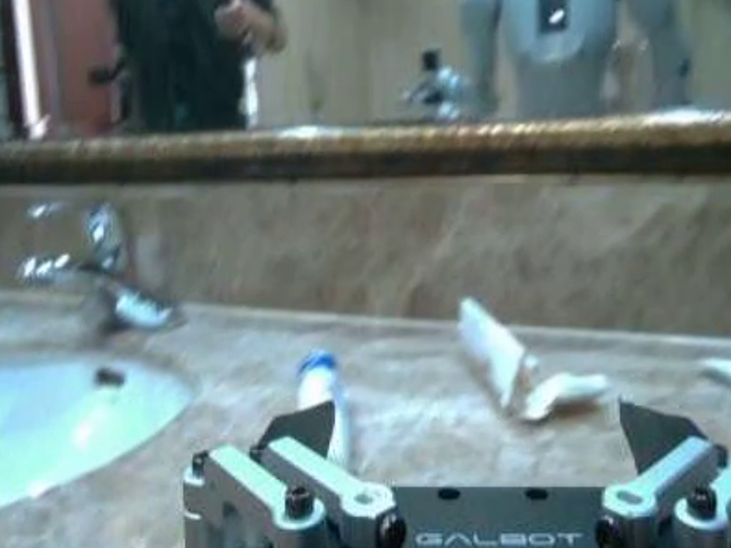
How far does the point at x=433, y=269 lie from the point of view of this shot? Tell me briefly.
Looks like 70.3 cm.
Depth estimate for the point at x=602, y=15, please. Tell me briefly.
It's about 133.1 cm away.
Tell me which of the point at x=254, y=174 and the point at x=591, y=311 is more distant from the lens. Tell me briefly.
That's the point at x=254, y=174.
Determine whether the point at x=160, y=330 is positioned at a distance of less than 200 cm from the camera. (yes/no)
yes
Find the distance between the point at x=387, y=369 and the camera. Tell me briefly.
Roughly 60.6 cm from the viewpoint.
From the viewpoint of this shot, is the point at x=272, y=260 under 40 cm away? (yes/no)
no
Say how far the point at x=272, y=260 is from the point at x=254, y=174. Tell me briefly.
It comes to 8.5 cm.
